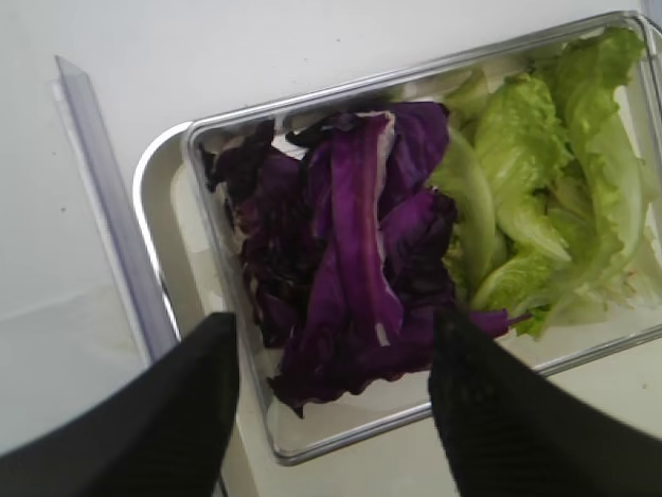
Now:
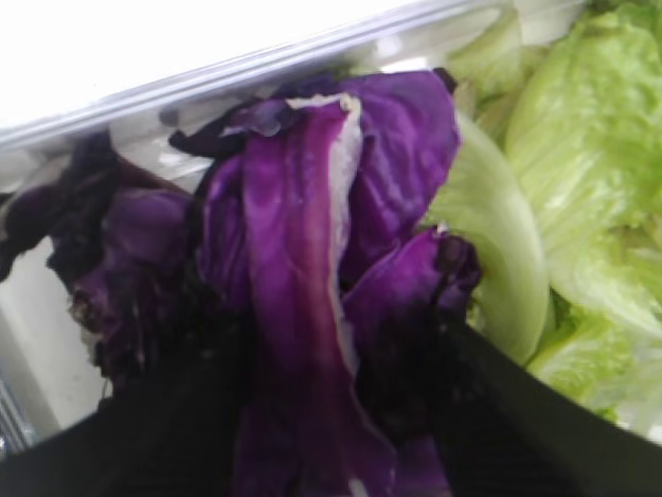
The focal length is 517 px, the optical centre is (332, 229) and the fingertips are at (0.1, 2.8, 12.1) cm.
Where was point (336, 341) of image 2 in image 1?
[374, 238]
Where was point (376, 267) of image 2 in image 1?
[398, 207]
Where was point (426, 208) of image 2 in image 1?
[428, 176]
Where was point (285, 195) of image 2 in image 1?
[353, 159]
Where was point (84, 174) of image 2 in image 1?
[257, 140]
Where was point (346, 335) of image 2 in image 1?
[380, 238]
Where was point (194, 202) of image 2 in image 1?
[303, 165]
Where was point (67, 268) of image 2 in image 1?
[235, 195]
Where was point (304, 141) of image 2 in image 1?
[364, 133]
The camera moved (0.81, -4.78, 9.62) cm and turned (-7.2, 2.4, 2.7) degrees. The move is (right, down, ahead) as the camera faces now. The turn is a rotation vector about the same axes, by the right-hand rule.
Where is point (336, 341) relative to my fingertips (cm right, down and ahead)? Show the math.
Same point in image 1: (374, 238)
Lens distortion: small
Corrected for the turn = (374, 238) rotated by (7.2, -2.4, -2.7) degrees = (351, 171)
Disparity in y = 171 - 341 = -170 px
Pixels from centre = 171 - 229 = -58 px
Depth = (focal length × move down - pixels from centre × move ahead) / disparity = (517 × (-4.78) - (-58) × 9.62) / (-170) = (-2471.26 - (-557.96)) / (-170) = -1913.3 / (-170) = 11.3 cm
Right of the camera = (x - centre x) × depth / focal length = (336 - 332) × 11.3 / 517 = 0.1 cm
Down from the camera = (y - centre y) × depth / focal length = (341 - 229) × 11.3 / 517 = 2.4 cm
From the fingertips = (right, down, depth) - fingertips = (0.1, 2.4, 11.3) - (0.1, 2.8, 12.1) = (0.0, -0.4, -0.8) cm
Between the fingers? yes
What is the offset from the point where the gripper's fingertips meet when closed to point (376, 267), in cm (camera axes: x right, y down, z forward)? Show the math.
Same point in image 1: (398, 207)
Lens distortion: small
Corrected for the turn = (398, 207) rotated by (7.2, -2.4, -2.7) degrees = (374, 139)
Disparity in y = 139 - 267 = -128 px
Pixels from centre = 139 - 229 = -90 px
Depth = (focal length × move down - pixels from centre × move ahead) / disparity = (517 × (-4.78) - (-90) × 9.62) / (-128) = (-2471.26 - (-865.8)) / (-128) = -1605.46 / (-128) = 12.5 cm
Right of the camera = (x - centre x) × depth / focal length = (376 - 332) × 12.5 / 517 = 1.1 cm
Down from the camera = (y - centre y) × depth / focal length = (267 - 229) × 12.5 / 517 = 0.9 cm
From the fingertips = (right, down, depth) - fingertips = (1.1, 0.9, 12.5) - (0.1, 2.8, 12.1) = (1.0, -1.9, 0.4) cm
Between the fingers? maybe
